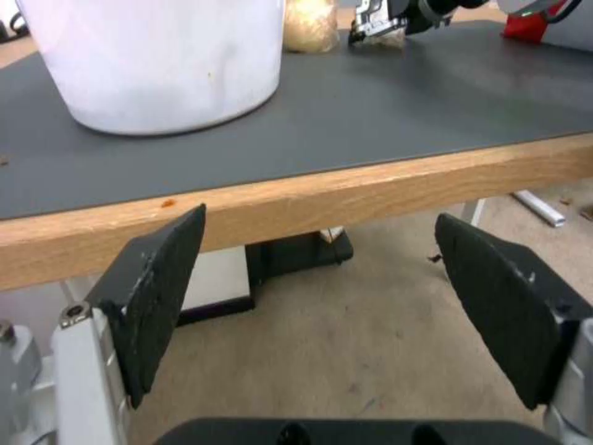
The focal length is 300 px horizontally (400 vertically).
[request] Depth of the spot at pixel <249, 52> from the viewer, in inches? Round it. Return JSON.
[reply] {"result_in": 9}
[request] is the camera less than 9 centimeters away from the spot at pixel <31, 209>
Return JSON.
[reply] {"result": false}
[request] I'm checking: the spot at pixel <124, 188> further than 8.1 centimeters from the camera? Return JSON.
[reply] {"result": true}
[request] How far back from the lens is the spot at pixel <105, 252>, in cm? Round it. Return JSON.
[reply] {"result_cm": 16}
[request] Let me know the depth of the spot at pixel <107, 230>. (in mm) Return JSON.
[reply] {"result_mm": 158}
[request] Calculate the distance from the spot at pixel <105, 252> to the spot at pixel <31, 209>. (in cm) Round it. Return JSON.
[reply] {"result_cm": 4}
